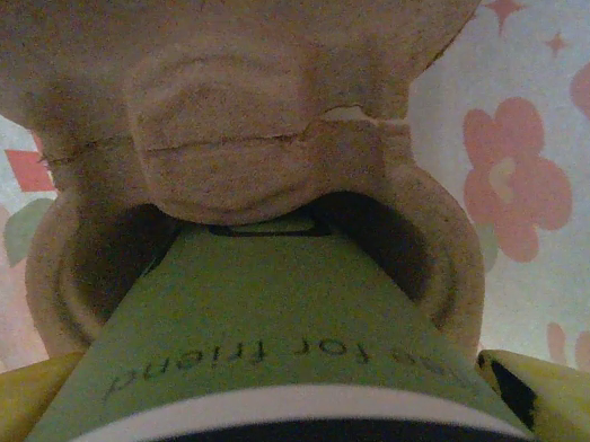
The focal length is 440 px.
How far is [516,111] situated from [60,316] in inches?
4.96

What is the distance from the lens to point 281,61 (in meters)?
0.076

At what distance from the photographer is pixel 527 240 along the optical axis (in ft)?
0.453

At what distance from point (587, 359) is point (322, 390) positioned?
0.151 m

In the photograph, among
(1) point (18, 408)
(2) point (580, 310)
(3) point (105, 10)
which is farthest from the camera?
(2) point (580, 310)

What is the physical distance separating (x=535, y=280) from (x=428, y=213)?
79 millimetres

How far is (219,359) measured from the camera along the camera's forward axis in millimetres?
55

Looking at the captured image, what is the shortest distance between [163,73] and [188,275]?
0.116ft

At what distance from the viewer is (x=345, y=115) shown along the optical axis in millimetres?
82

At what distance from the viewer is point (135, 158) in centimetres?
8.6

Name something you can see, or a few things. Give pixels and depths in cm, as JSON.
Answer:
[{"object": "cardboard carrier", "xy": [219, 139], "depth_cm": 8.0}, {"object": "takeout coffee", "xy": [264, 329], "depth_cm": 5.9}]

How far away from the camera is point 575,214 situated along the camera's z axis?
0.439ft

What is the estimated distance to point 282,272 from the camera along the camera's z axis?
2.85 inches

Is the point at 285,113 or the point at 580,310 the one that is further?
the point at 580,310

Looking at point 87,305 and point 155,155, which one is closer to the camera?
point 155,155

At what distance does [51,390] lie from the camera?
0.242 ft

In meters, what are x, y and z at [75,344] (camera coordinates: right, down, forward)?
(-0.052, 0.029, 0.104)

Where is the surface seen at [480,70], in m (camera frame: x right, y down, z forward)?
(0.048, -0.039, 0.114)
